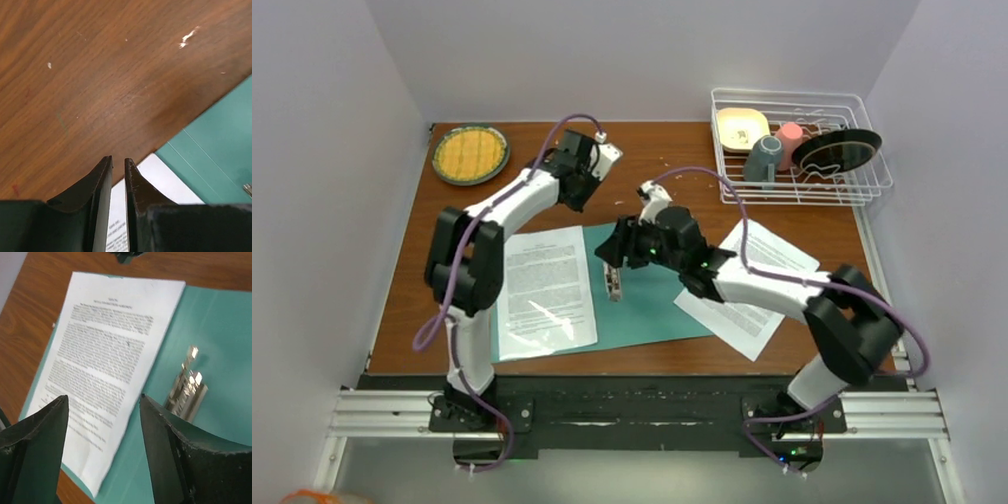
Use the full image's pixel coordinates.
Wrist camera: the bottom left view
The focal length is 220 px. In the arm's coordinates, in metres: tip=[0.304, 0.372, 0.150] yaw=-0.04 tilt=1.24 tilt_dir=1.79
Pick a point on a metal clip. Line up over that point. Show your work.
Metal clip: pixel (187, 384)
Where the gripper would land: (171, 414)
Gap right in the image ≈ 0.022 m
Gap up in the image ≈ 0.032 m
Image right, in the arm's axes = (cos(yaw), sin(yaw)) = (cos(-0.04), sin(-0.04)) = (0.999, -0.040)
Image up, in the arm's axes = (-sin(yaw), cos(yaw)) = (0.040, 0.999)
Move = gap right · image right + gap up · image up = 0.022 · (0.999, -0.040) + 0.032 · (0.040, 0.999) = (0.023, 0.031) m
Target = tip + move = (0.304, 0.372) + (0.023, 0.031) = (0.327, 0.403) m
Distance to move = √(0.023² + 0.031²) = 0.039 m
Lined up before moving (within 0.02 m)? 0.039 ≥ 0.02, so no
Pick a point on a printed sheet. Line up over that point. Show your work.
Printed sheet: pixel (107, 359)
Where the gripper would land: (171, 414)
Gap right in the image ≈ -0.087 m
Gap up in the image ≈ 0.084 m
Image right, in the arm's axes = (cos(yaw), sin(yaw)) = (cos(-0.04), sin(-0.04)) = (0.999, -0.040)
Image up, in the arm's axes = (-sin(yaw), cos(yaw)) = (0.040, 0.999)
Move = gap right · image right + gap up · image up = -0.087 · (0.999, -0.040) + 0.084 · (0.040, 0.999) = (-0.084, 0.087) m
Target = tip + move = (0.304, 0.372) + (-0.084, 0.087) = (0.220, 0.459) m
Distance to move = √((-0.084)² + 0.087²) = 0.121 m
Lined up before moving (within 0.02 m)? 0.121 ≥ 0.02, so no
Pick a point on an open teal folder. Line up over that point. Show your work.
Open teal folder: pixel (234, 347)
Where the gripper would land: (171, 414)
Gap right in the image ≈ 0.073 m
Gap up in the image ≈ 0.064 m
Image right, in the arm's axes = (cos(yaw), sin(yaw)) = (cos(-0.04), sin(-0.04)) = (0.999, -0.040)
Image up, in the arm's axes = (-sin(yaw), cos(yaw)) = (0.040, 0.999)
Move = gap right · image right + gap up · image up = 0.073 · (0.999, -0.040) + 0.064 · (0.040, 0.999) = (0.075, 0.061) m
Target = tip + move = (0.304, 0.372) + (0.075, 0.061) = (0.379, 0.433) m
Distance to move = √(0.075² + 0.061²) = 0.097 m
Lined up before moving (within 0.02 m)? 0.097 ≥ 0.02, so no
